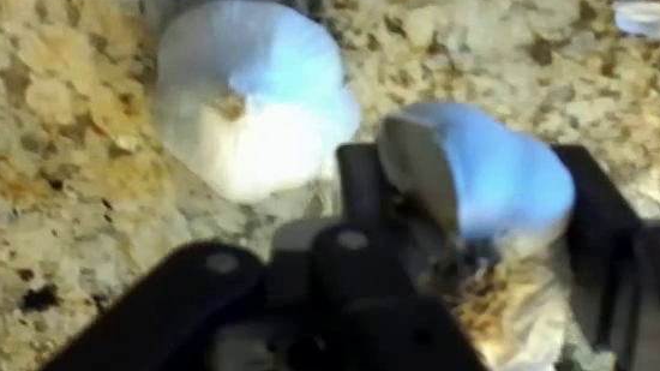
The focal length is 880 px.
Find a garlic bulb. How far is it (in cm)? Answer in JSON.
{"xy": [257, 112], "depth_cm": 23.8}
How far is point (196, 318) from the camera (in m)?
0.108
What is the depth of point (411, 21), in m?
0.270
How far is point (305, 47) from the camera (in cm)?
25.3
